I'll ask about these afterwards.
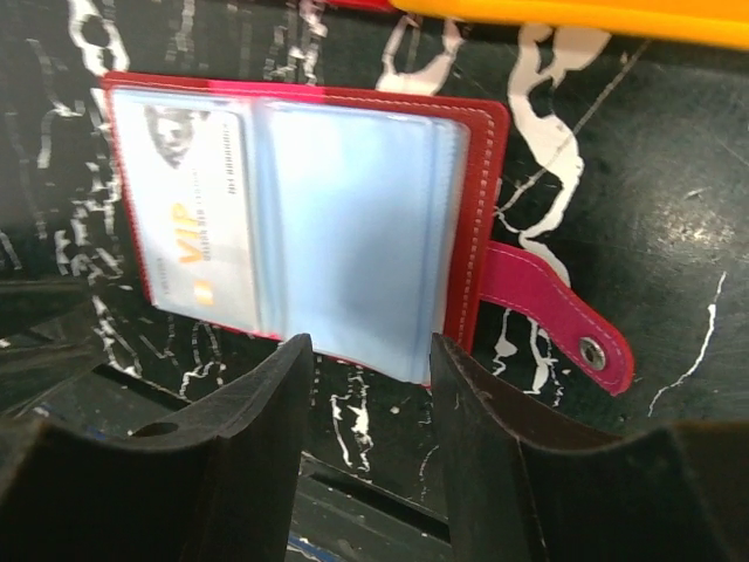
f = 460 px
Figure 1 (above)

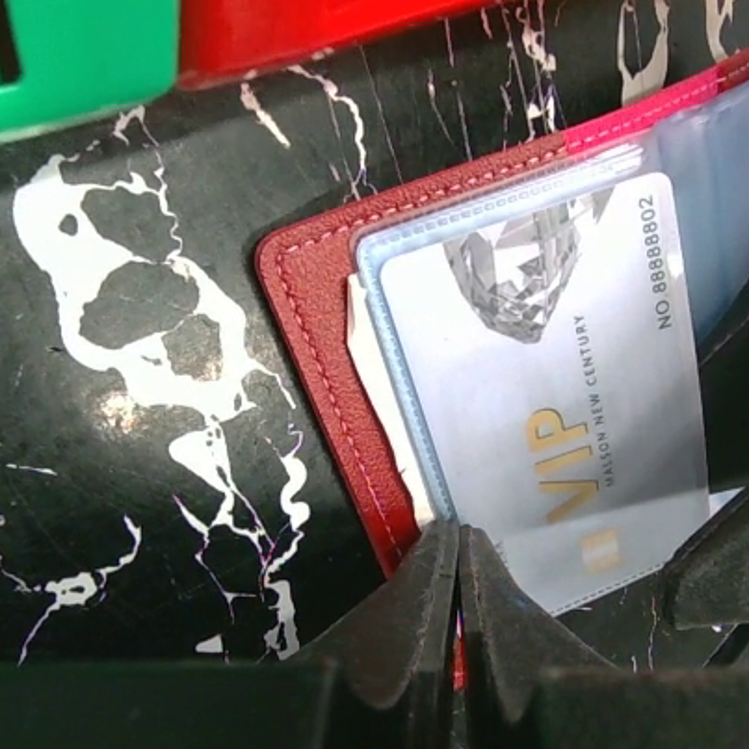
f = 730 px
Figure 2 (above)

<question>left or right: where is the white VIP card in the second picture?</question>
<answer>Right.</answer>
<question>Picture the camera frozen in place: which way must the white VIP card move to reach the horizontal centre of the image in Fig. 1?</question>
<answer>Right.</answer>
